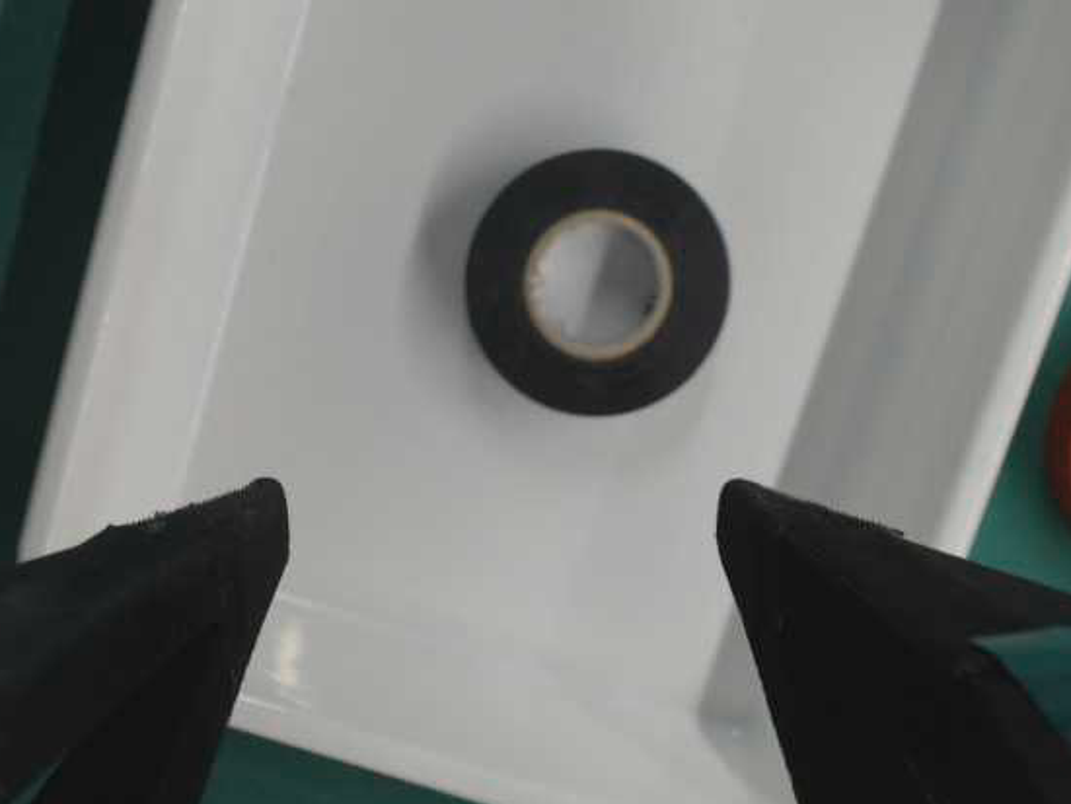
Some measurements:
> In the real world, how wide is the tape near (600, 254) (m)? No need to be exact.
Probably around 0.07 m.
> Depth of the tape near (600, 254) from the viewer (m)? No need to be exact.
I'd estimate 0.32 m.
